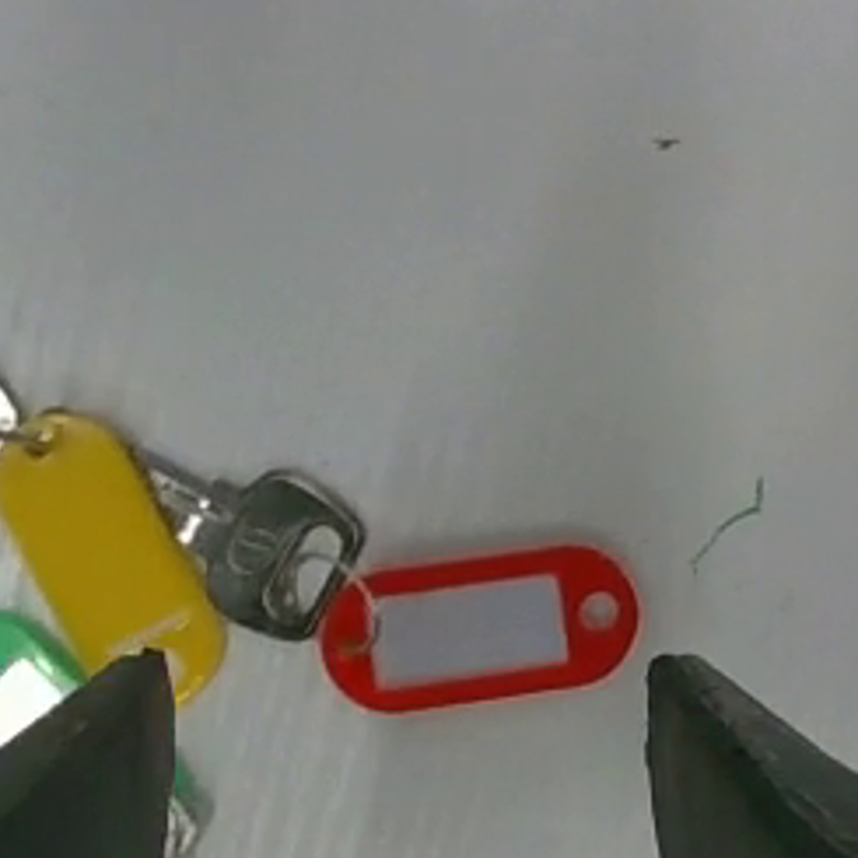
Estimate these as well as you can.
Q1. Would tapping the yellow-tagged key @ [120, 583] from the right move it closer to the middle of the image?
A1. no

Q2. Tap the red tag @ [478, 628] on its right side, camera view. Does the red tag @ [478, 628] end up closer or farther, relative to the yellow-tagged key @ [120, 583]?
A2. closer

